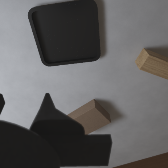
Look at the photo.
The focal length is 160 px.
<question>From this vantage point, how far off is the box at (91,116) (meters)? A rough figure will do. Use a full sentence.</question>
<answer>In this image, the depth of the box at (91,116) is roughly 0.44 meters.</answer>
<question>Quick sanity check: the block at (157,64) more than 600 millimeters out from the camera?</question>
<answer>no</answer>
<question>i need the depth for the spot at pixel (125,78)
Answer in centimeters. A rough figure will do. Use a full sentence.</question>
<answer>Relative to the camera, the spot at pixel (125,78) sits at a depth of 41 centimeters.</answer>
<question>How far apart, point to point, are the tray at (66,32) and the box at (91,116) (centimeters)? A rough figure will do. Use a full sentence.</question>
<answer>The actual distance between the tray at (66,32) and the box at (91,116) is close to 23 centimeters.</answer>
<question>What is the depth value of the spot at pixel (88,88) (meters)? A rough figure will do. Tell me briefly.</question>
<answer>The depth of the spot at pixel (88,88) is 0.43 meters.</answer>
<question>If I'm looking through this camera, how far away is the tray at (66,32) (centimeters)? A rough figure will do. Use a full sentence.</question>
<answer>Relative to the camera, the tray at (66,32) sits at a depth of 34 centimeters.</answer>
